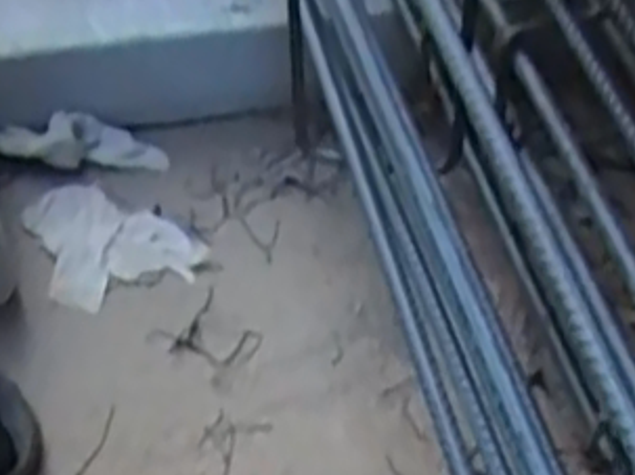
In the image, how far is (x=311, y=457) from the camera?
60.9cm

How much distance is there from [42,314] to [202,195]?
121 mm

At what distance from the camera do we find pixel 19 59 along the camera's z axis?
682 millimetres

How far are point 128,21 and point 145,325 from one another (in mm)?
185

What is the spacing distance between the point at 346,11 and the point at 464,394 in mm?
180

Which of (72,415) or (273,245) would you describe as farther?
(273,245)

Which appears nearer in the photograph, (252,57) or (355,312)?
(355,312)

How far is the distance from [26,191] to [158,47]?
116 millimetres

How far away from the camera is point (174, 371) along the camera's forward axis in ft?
2.110

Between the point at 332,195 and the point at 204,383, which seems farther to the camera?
the point at 332,195

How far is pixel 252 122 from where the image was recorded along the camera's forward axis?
0.753 m

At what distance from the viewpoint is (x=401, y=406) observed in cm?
62.8

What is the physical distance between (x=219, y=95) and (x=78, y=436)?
0.787 ft

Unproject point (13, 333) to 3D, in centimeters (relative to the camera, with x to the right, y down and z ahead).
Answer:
(-16.7, 5.3, 65.5)

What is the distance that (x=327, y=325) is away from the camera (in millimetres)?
655

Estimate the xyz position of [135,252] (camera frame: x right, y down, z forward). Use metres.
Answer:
(-0.105, 0.008, 0.687)

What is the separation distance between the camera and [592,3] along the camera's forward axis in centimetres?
48.8

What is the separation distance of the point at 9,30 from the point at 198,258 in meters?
0.172

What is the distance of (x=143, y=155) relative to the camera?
0.736 metres

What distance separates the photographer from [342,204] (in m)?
0.699

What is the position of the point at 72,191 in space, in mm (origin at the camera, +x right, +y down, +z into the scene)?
(-147, -28, 712)
